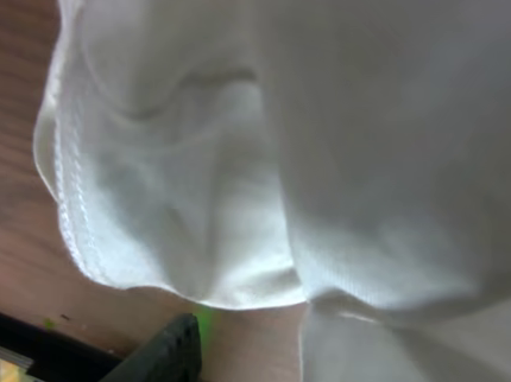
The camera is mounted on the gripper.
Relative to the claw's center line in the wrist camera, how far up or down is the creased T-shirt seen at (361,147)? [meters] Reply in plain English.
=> About 0.053 metres up.
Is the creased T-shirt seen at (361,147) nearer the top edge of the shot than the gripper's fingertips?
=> Yes.
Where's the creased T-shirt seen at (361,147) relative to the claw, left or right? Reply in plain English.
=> I'm going with right.
